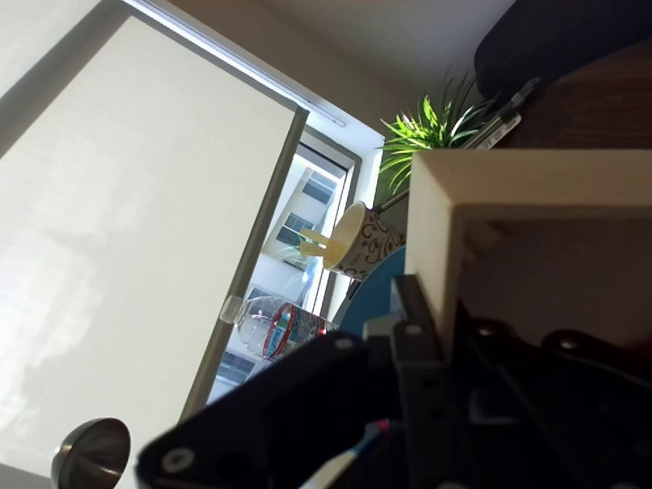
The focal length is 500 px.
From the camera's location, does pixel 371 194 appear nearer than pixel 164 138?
No

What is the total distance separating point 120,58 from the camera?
1.655 meters

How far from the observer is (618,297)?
6.93 inches

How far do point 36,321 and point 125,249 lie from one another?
284 millimetres

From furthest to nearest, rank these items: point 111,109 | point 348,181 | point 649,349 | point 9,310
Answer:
point 348,181 > point 111,109 > point 9,310 > point 649,349

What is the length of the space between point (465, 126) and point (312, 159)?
2.546 feet

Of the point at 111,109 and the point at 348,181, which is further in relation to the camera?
the point at 348,181

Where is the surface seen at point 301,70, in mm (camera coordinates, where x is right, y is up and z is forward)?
(-93, 678, 1948)

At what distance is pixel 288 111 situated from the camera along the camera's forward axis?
1933 millimetres

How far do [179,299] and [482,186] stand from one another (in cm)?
132.3

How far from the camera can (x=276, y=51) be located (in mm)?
1917

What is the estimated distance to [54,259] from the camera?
1.260 m

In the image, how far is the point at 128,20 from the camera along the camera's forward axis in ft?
5.708

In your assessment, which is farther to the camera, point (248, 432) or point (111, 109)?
point (111, 109)

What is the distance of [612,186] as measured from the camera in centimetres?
12.4

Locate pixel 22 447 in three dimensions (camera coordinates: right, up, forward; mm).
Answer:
(-635, -426, 1052)

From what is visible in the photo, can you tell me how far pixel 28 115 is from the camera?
141.1 cm

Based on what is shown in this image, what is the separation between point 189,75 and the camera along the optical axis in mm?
1768

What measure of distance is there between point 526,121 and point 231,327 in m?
1.001

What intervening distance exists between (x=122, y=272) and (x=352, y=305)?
39.75 inches

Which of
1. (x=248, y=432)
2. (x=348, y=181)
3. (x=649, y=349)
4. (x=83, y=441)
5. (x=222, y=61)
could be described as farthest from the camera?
(x=348, y=181)

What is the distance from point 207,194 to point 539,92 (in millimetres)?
1165

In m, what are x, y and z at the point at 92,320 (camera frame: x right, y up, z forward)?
(-0.574, -0.188, 1.234)
